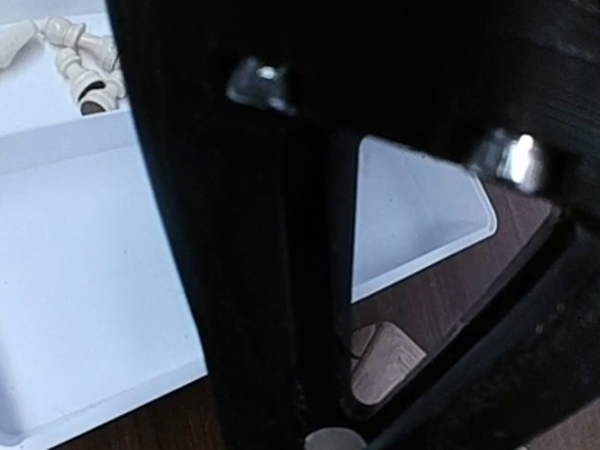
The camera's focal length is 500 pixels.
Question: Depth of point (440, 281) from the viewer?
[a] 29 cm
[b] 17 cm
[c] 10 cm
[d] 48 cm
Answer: [a]

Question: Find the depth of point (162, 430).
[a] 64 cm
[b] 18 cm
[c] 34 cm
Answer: [b]

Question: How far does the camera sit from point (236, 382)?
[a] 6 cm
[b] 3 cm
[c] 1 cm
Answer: [a]

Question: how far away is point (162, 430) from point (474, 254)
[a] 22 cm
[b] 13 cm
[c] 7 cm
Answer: [a]

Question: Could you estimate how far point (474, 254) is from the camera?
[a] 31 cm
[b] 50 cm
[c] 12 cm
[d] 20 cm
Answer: [a]

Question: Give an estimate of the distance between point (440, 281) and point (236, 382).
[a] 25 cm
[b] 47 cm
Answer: [a]

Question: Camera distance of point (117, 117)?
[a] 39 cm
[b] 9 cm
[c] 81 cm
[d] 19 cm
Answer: [d]

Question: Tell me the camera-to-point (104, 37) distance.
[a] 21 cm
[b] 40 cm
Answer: [a]

